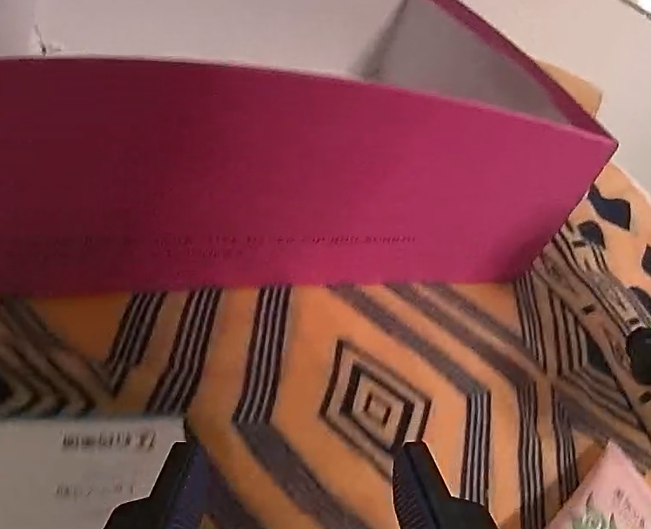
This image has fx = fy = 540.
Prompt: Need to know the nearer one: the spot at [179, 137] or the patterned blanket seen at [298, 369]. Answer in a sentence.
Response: Measured from the camera, the closer of the spot at [179, 137] and the patterned blanket seen at [298, 369] is the spot at [179, 137].

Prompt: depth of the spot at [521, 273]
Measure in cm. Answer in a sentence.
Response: The camera sees the spot at [521, 273] at a depth of 30 cm.

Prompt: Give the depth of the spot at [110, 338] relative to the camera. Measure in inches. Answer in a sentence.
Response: The range from the camera to the spot at [110, 338] is 8 in.

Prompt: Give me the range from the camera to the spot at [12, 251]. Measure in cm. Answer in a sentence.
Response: Measured from the camera, the spot at [12, 251] is 18 cm away.

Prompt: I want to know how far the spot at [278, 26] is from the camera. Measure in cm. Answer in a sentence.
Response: Relative to the camera, the spot at [278, 26] sits at a depth of 39 cm.

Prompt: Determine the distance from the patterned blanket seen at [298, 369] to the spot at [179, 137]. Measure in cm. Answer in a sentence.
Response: The actual distance between the patterned blanket seen at [298, 369] and the spot at [179, 137] is close to 10 cm.

